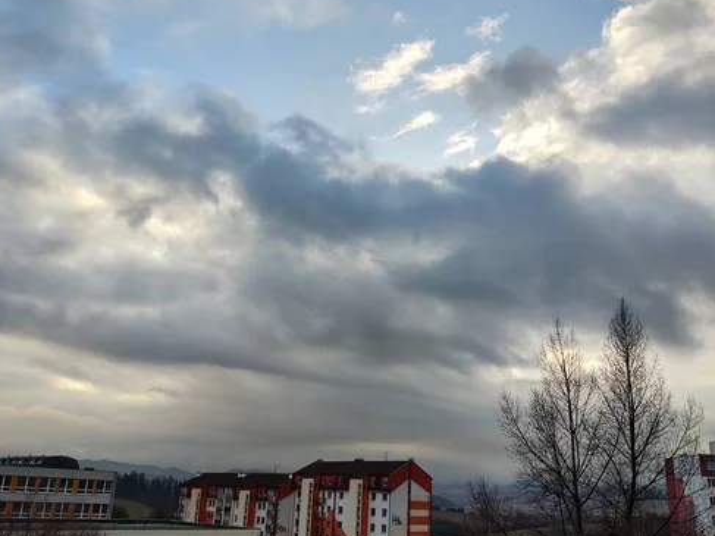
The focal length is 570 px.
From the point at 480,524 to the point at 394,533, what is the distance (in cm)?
2587

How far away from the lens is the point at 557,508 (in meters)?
16.8

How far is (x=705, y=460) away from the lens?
222 ft

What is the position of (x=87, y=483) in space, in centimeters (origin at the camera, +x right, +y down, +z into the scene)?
(-3459, 2777, 7520)

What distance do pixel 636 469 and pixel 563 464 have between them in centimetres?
195

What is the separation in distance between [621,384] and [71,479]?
7627 centimetres

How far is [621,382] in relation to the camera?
52.8ft

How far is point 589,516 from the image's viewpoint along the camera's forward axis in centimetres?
1664

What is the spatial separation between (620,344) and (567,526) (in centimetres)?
602

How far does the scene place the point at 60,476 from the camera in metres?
73.0

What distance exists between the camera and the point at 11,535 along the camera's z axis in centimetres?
2756

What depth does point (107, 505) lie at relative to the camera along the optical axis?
3000 inches

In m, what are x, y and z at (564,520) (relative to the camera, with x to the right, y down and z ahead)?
(6.18, 7.53, 16.81)

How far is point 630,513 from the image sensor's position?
15.1 m

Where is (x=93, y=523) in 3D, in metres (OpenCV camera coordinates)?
(-19.25, 18.70, 42.79)

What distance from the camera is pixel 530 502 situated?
17.0 metres

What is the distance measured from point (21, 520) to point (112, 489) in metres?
50.0
